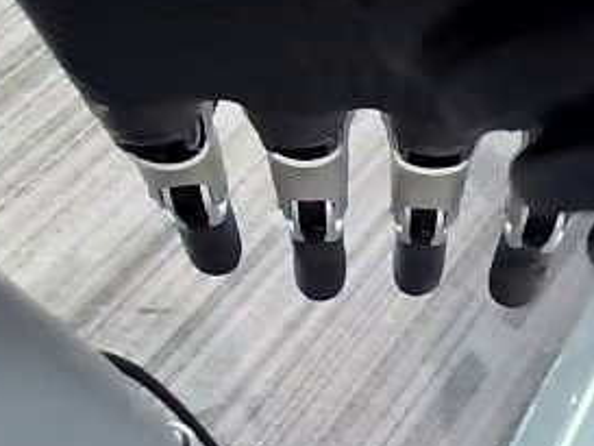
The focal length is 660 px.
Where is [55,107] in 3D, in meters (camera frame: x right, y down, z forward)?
(-0.208, -0.095, 0.683)

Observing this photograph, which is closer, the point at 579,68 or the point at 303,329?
the point at 579,68

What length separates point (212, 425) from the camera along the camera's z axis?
55.0 centimetres

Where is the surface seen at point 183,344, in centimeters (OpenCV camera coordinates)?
(-9.5, 10.5, 58.2)

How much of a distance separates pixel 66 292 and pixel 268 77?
0.563 meters

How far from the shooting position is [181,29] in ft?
0.229

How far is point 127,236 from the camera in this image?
24.69 inches

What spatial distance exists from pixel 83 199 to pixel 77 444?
503 mm

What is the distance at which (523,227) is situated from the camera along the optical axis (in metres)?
0.163

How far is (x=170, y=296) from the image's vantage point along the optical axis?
1.975ft

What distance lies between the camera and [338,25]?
0.064m

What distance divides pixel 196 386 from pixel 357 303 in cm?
15.9

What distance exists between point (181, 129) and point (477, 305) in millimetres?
546

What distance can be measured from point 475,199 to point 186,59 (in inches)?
24.73

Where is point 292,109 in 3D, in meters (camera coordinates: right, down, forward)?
(0.000, -0.012, 0.078)

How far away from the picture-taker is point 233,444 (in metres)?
0.544

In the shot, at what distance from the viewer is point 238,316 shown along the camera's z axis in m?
0.598

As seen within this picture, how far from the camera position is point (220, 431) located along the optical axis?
0.549m

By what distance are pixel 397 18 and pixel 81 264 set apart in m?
0.586

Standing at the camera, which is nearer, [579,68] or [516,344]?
[579,68]
